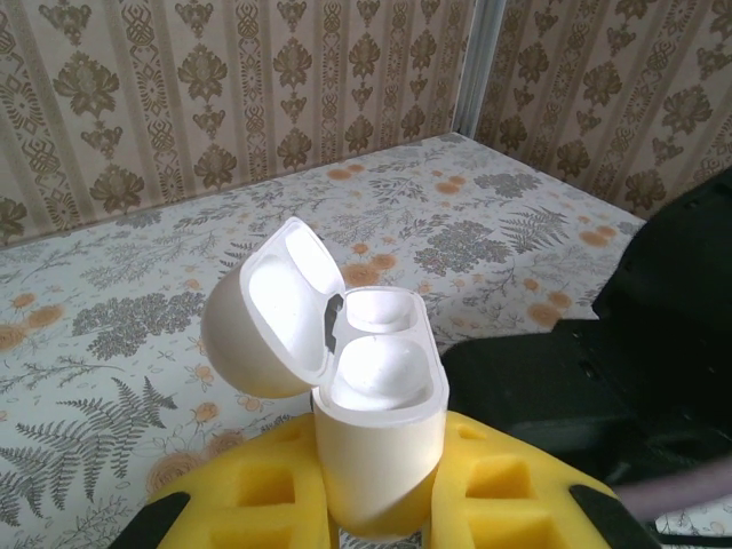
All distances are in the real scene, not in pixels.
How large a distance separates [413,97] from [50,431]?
31.00 inches

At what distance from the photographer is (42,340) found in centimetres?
42.2

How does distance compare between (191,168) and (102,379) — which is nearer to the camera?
(102,379)

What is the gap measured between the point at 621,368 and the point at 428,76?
835mm

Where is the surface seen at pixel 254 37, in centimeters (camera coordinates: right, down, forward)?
(-16.2, -33.4, 62.1)

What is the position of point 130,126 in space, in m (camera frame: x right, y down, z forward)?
(-0.314, -0.195, 0.580)

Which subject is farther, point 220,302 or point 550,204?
point 550,204

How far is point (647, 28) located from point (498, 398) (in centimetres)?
79.3

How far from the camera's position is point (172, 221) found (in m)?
0.598

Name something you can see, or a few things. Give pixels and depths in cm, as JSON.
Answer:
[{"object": "white charging case", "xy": [384, 429], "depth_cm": 6.0}]

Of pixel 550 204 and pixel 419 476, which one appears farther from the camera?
pixel 550 204

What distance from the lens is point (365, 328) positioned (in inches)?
3.66

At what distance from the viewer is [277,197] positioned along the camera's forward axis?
0.673 metres

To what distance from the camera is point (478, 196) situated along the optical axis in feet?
2.409

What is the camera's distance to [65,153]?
54.9cm

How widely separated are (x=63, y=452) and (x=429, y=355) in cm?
38.0

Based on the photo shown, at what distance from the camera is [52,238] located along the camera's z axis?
54.6cm

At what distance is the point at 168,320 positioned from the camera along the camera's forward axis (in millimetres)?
457
